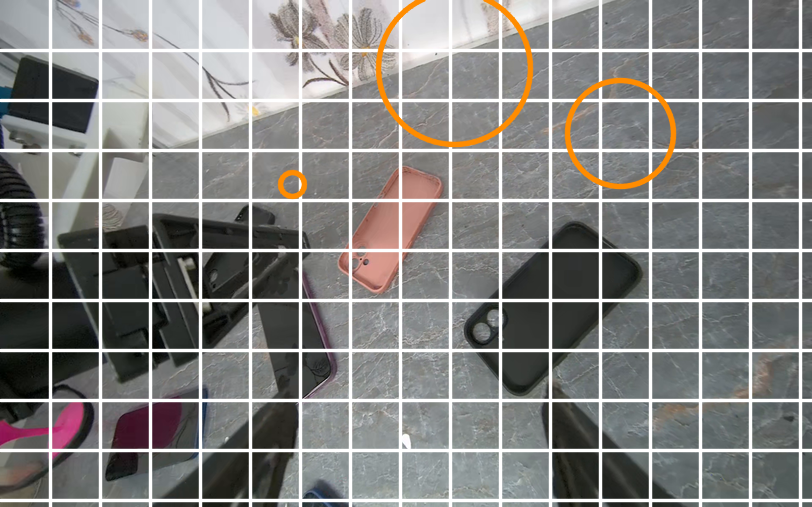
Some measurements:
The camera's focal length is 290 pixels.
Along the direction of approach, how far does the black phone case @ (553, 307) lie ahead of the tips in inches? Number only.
5.6
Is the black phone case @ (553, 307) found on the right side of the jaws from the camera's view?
Yes.
